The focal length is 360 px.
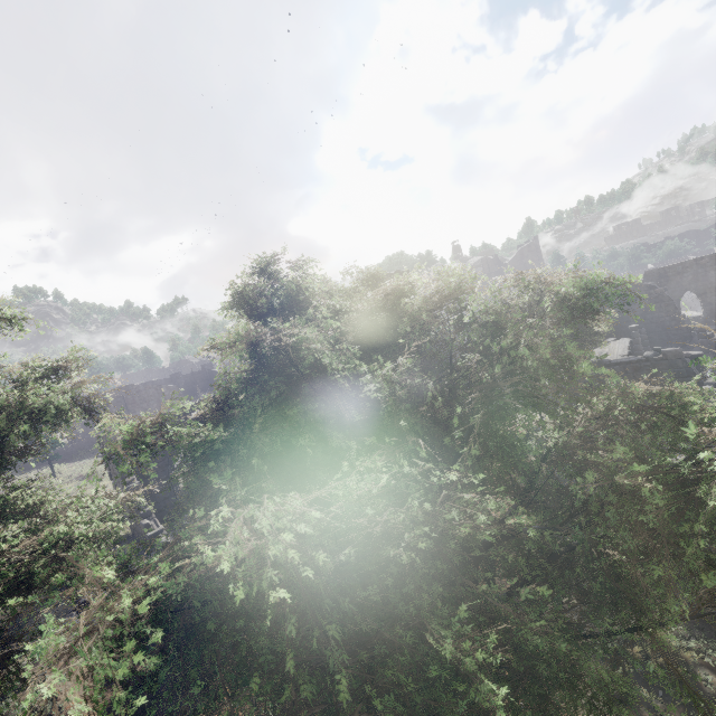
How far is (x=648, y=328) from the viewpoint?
1226 inches

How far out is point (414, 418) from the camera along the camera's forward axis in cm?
417

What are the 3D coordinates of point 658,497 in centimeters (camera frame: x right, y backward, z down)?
(158, -188, 73)

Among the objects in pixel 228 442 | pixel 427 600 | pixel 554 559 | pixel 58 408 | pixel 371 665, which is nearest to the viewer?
pixel 371 665

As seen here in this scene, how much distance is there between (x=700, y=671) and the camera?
6562 mm

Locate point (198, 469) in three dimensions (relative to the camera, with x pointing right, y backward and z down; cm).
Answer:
(-166, -374, 116)

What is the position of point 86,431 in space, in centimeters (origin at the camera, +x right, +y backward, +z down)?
(-2854, -3766, 771)

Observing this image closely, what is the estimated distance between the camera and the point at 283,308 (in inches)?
293

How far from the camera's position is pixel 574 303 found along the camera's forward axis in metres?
3.55

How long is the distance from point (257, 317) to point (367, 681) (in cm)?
658

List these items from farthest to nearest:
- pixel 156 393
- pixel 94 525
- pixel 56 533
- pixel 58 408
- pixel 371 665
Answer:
pixel 156 393 → pixel 58 408 → pixel 94 525 → pixel 56 533 → pixel 371 665

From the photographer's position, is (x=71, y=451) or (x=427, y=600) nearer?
(x=427, y=600)

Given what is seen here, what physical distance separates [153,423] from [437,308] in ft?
13.2

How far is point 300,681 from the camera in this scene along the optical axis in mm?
1696

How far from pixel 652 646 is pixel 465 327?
3909mm

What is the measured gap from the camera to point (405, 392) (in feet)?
14.4

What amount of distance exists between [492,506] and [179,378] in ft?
191

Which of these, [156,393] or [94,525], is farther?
[156,393]

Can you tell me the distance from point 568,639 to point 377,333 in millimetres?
5584

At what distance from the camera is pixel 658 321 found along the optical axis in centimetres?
3055

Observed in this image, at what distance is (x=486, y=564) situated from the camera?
4277 mm

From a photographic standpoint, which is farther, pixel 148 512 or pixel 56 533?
pixel 148 512

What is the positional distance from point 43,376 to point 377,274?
9.07 metres
